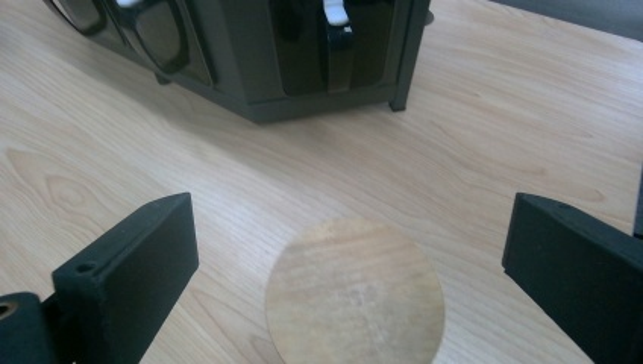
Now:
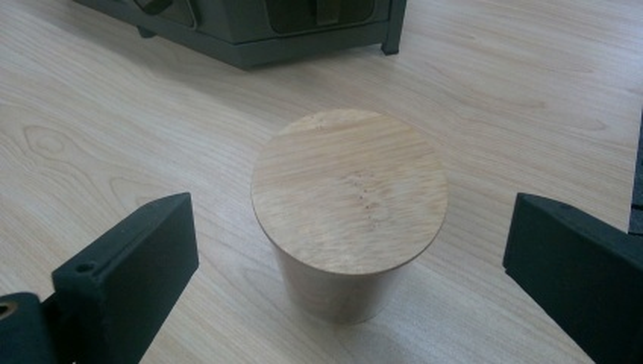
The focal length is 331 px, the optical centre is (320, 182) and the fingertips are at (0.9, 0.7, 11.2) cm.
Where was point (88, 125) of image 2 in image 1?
[107, 177]
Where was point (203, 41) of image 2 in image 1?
[219, 97]
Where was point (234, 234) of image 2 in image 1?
[243, 299]
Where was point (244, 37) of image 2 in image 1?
[258, 97]
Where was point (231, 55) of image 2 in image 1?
[244, 112]
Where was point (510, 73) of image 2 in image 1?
[513, 136]
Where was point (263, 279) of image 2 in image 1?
[270, 349]
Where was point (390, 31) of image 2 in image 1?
[398, 92]
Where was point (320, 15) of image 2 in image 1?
[332, 84]
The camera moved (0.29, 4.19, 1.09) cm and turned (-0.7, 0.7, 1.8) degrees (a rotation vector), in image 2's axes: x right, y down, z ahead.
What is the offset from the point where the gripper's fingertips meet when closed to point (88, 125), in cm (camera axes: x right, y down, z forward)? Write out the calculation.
In image 1: (107, 177)
Lens distortion: small
With the camera's turn undone = (107, 177) rotated by (0.7, -0.7, -1.8) degrees = (101, 180)
Parallax in y = 180 - 125 = 55 px
Pixels from centre = 180 - 182 = -2 px
Depth = (focal length * move down - pixels from centre * move ahead) / parallax = (331 * 4.19 - (-2) * 1.09) / 55 = (1386.89 - (-2.18)) / 55 = 1389.07 / 55 = 25.3 cm
Right of the camera ≈ -17.9 cm
Down from the camera ≈ -4.4 cm
From the fingertips = (right, down, depth) - fingertips = (-17.9, -4.4, 25.3) - (0.9, 0.7, 11.2) = (-18.8, -5.1, 14.1) cm
Would the fingertips close on that exact spot? no
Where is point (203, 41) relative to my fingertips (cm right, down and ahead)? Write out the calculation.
In image 1: (219, 97)
Lens distortion: small
With the camera's turn undone = (219, 97) rotated by (0.7, -0.7, -1.8) degrees = (212, 96)
Parallax in y = 96 - 41 = 55 px
Pixels from centre = 96 - 182 = -86 px
Depth = (focal length * move down - pixels from centre * move ahead) / parallax = (331 * 4.19 - (-86) * 1.09) / 55 = (1386.89 - (-93.74)) / 55 = 1480.63 / 55 = 26.9 cm
Right of the camera = (x - centre x) * depth / focal length = (203 - 320) * 26.9 / 331 = -9.5 cm
Down from the camera = (y - centre y) * depth / focal length = (41 - 182) * 26.9 / 331 = -11.5 cm
From the fingertips = (right, down, depth) - fingertips = (-9.5, -11.5, 26.9) - (0.9, 0.7, 11.2) = (-10.4, -12.2, 15.7) cm
Would the fingertips close on that exact spot? no
